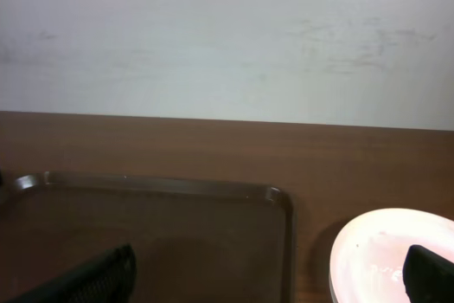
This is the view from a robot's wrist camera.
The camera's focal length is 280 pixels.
Q: How far laterally do the gripper fingers have to travel to be aligned with the wet small tray at (207,232)?
1. right 7.3 cm
2. left 7.3 cm
A: 2
Q: how far ahead of the gripper tips is the plate at (373,241) along its axis
1. 17.1 cm
2. 8.0 cm
A: 1
Q: Exercise: find the lateral displacement from the fingertips to the plate at (373,241).
1. right 11.5 cm
2. left 11.5 cm
A: 1
Q: what's the forward distance to the wet small tray at (207,232) from the fingertips along the gripper's axis
1. 29.7 cm
2. 19.3 cm
3. 45.7 cm
A: 2
